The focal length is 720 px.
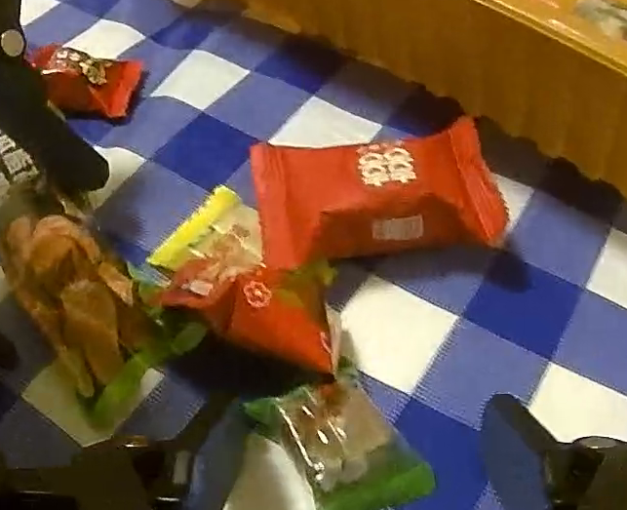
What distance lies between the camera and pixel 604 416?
6.88 inches

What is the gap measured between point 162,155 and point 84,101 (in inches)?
1.70

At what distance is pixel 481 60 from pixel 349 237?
2.92 inches

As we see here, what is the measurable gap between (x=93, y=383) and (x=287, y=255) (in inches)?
2.33

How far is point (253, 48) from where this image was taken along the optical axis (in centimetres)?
27.3

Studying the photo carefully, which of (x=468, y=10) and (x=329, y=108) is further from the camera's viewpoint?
(x=329, y=108)

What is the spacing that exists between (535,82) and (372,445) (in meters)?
0.119

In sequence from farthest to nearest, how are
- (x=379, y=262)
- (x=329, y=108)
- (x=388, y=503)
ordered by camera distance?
(x=329, y=108) → (x=379, y=262) → (x=388, y=503)

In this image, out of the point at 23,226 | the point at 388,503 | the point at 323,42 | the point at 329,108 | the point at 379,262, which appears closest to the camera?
the point at 388,503

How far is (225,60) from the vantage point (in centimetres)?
26.8

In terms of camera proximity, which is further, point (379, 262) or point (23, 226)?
point (379, 262)

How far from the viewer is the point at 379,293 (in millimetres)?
200

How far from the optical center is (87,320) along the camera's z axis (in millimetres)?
170

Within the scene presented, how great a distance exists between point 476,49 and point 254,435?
131 mm

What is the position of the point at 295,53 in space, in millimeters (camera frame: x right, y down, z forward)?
(-7, -76, 270)

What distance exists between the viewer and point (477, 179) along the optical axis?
194 mm

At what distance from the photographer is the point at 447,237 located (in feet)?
0.648

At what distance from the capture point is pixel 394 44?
244 mm

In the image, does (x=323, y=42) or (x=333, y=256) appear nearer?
(x=333, y=256)

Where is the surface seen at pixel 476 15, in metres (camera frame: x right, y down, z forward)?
(0.047, -0.069, 0.199)

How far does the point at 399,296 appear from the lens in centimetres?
19.9

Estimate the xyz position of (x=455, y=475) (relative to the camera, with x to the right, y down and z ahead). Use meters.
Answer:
(0.033, 0.053, 0.166)
